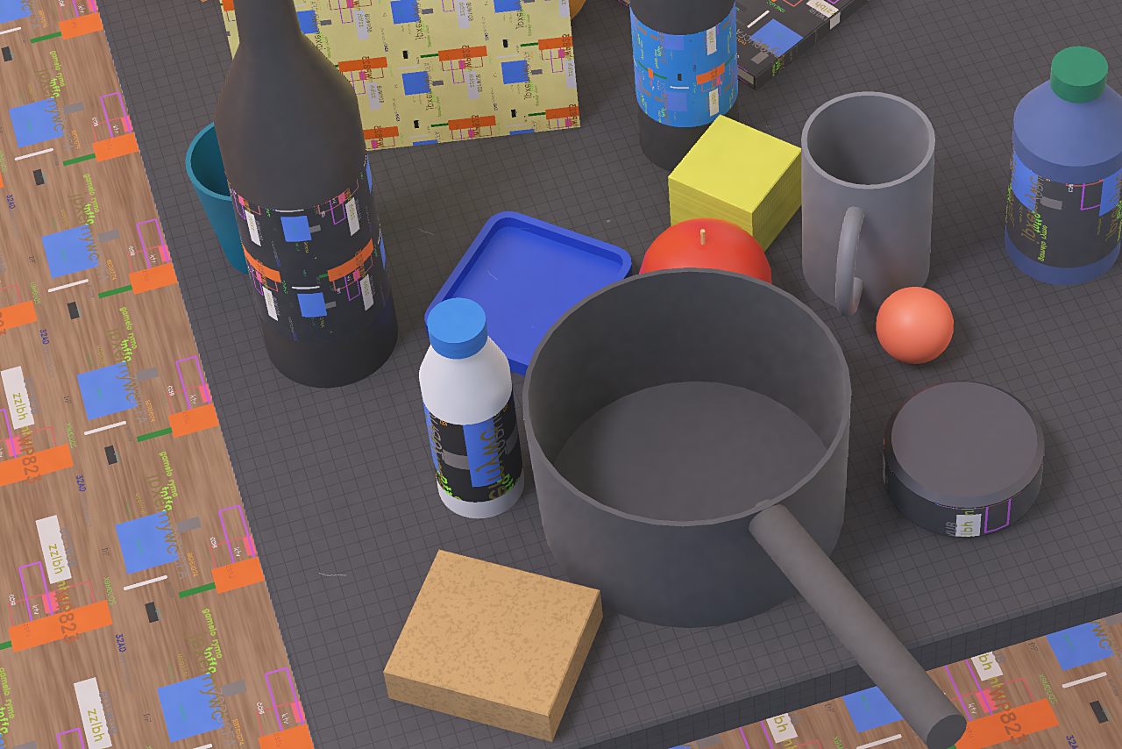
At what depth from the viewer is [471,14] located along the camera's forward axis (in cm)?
167.3

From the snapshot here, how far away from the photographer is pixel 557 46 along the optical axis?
1699 millimetres

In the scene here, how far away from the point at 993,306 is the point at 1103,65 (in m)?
0.16

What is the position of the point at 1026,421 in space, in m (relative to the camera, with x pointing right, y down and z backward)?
(0.248, 0.025, -1.549)

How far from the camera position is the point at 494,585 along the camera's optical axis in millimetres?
1517

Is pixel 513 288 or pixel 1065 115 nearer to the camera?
pixel 1065 115

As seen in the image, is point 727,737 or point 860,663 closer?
point 860,663

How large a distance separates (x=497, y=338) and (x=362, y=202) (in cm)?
14.1

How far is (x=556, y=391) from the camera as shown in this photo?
156.3 cm

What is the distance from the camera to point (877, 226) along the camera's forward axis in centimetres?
159.1

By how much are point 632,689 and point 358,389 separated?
0.838 feet

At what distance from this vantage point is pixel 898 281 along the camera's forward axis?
5.356 feet

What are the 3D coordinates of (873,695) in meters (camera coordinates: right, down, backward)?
(0.278, 0.286, -2.589)

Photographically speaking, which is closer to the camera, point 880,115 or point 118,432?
point 880,115

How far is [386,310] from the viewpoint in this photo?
1627 millimetres

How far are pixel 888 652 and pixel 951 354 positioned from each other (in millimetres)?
301

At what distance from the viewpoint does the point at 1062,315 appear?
1.64m
